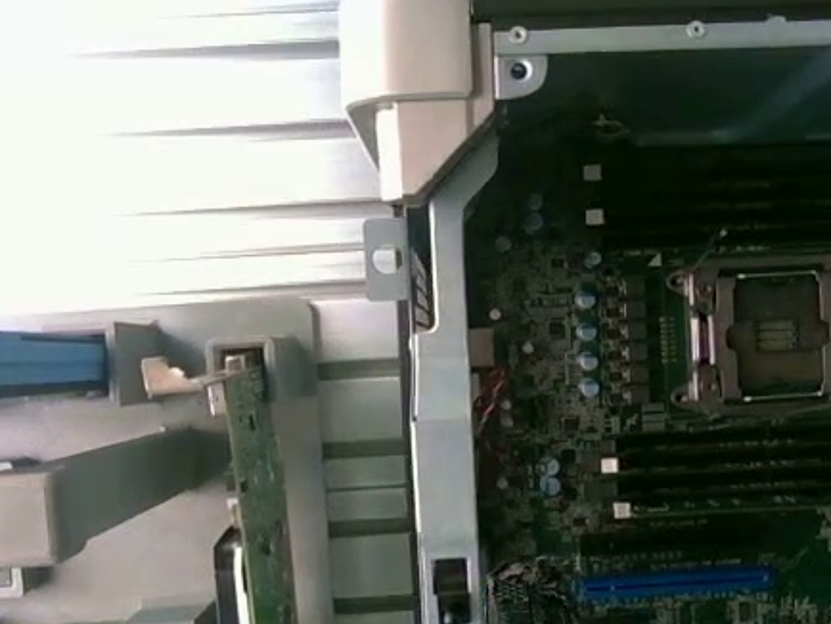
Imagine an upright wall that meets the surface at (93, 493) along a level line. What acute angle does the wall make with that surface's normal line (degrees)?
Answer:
81°
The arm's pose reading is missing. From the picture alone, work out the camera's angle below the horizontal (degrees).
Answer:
84°
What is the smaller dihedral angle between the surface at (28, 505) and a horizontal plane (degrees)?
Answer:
3°
